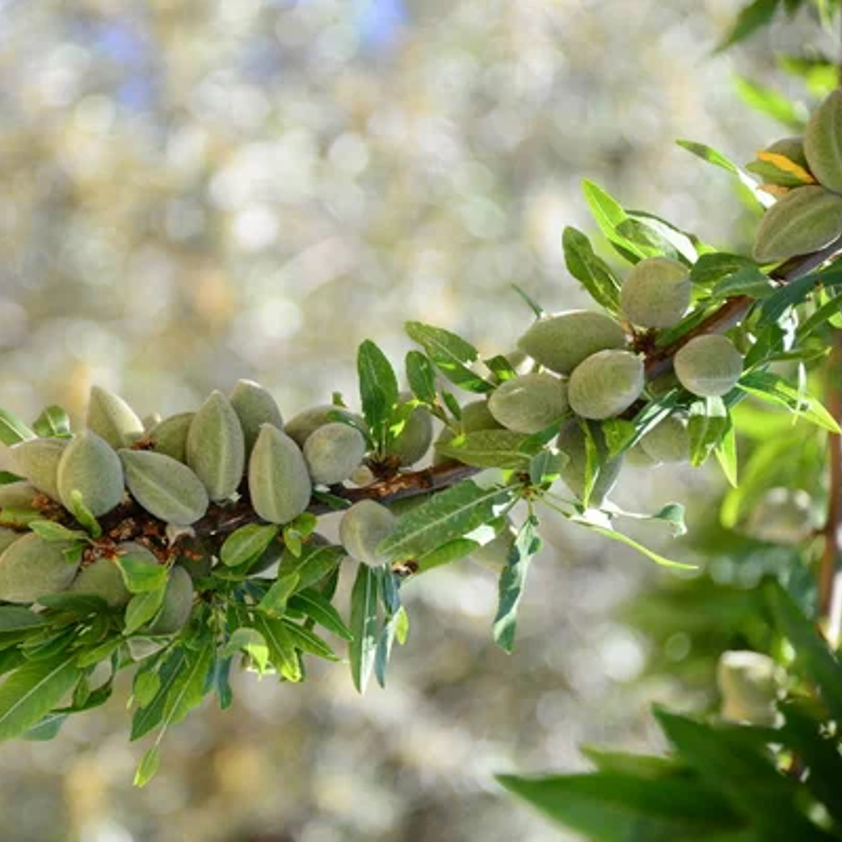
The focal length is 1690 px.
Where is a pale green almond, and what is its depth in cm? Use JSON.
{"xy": [217, 447], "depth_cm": 54.9}
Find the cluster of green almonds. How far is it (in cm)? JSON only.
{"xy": [169, 487], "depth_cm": 54.0}
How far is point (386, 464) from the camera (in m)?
0.580
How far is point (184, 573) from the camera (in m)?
0.549
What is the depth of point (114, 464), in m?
0.542
